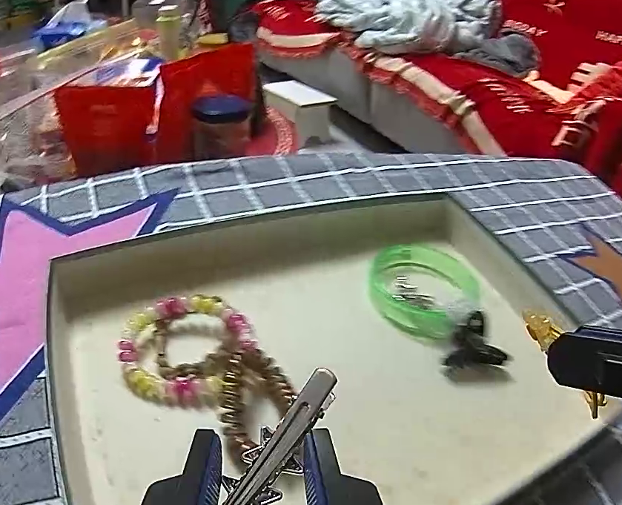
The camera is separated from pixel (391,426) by 0.214 m.
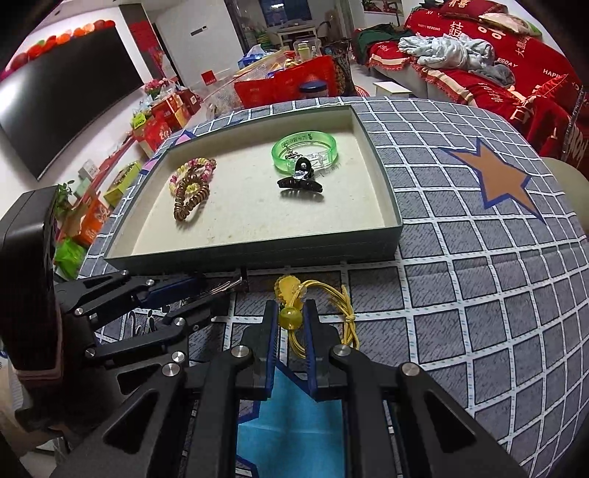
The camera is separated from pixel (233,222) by 0.212 m.
